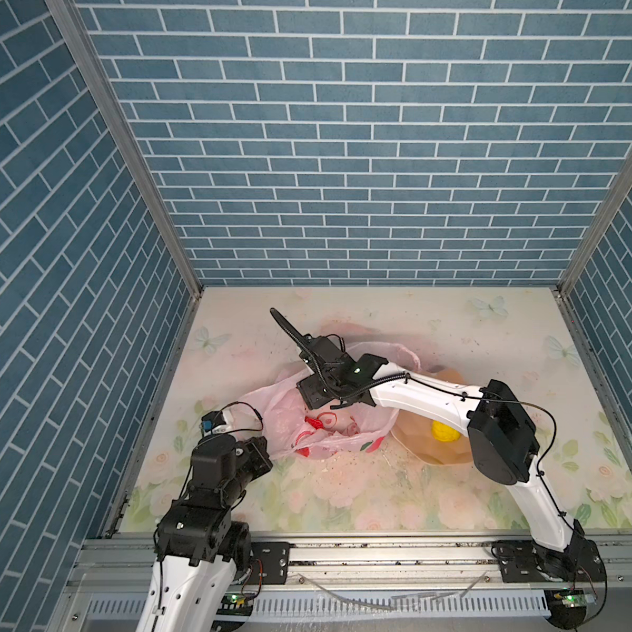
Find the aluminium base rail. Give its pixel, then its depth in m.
(112, 563), 0.763 m
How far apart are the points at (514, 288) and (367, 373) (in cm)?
77.6
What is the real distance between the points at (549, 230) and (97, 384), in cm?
120.1
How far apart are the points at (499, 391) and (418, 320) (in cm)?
60.9
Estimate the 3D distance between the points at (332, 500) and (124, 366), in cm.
57.0
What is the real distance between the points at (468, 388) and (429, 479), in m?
0.385
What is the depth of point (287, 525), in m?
0.798
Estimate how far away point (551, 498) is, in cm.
60.4
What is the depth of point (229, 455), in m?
0.603
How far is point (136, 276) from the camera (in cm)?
96.1
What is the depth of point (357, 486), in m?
0.850
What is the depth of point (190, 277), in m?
1.208
